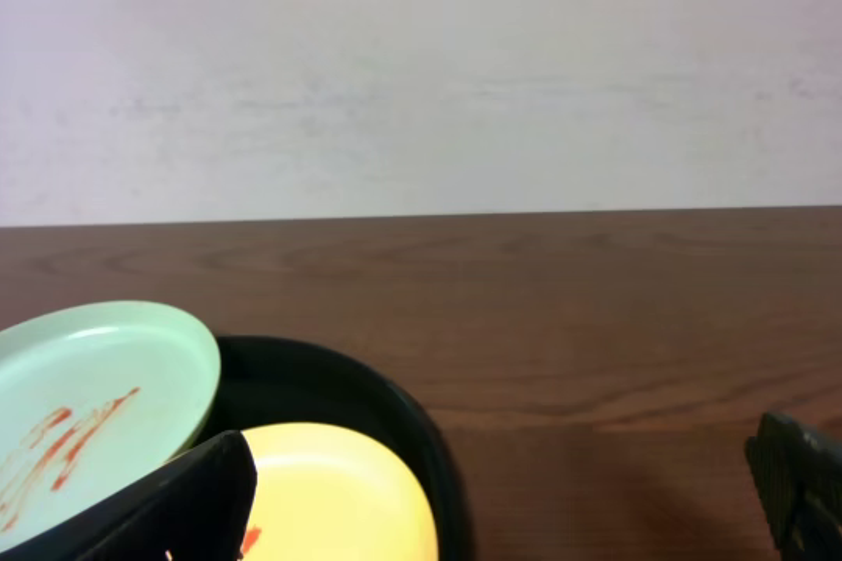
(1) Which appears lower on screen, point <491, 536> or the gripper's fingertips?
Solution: Point <491, 536>.
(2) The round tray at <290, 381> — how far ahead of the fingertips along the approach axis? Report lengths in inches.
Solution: 8.8 inches.
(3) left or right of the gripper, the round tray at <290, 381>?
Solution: Left.
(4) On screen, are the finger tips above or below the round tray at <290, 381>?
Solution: Below.
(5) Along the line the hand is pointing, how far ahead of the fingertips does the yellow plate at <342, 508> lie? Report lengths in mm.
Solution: 117 millimeters.
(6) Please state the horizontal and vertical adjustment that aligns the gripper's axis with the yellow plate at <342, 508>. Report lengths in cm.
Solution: 7.7 centimeters to the left, 14.8 centimeters down.
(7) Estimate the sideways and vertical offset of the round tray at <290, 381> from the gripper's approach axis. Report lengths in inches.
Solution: 5.6 inches to the left, 5.7 inches down.
